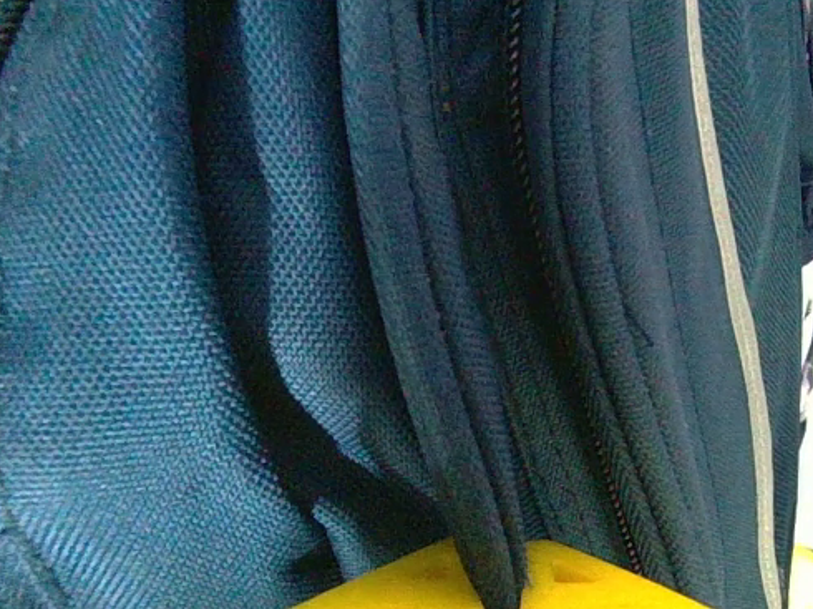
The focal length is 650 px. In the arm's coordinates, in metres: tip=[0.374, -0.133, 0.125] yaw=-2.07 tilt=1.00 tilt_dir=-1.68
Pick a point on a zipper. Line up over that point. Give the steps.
Zipper: pixel (538, 238)
Going straight down, the gripper lands at: (503, 533)
Offset right in the picture ≈ -0.003 m
Offset up in the picture ≈ 0.044 m
Picture right, in the arm's axes = (cos(yaw), sin(yaw)) = (cos(-2.07), sin(-2.07)) = (-0.479, -0.878)
Picture up, in the arm's axes = (-sin(yaw), cos(yaw)) = (0.878, -0.479)
Move = offset right × picture right + offset up × picture up = -0.003 × (-0.479, -0.878) + 0.044 × (0.878, -0.479) = (0.040, -0.018) m
New position = tip + move = (0.374, -0.133) + (0.040, -0.018) = (0.414, -0.151) m
Length of the move = √(0.040² + (-0.018)²) = 0.044 m
Lined up already (within 0.02 m)? 0.044 ≥ 0.02, so no
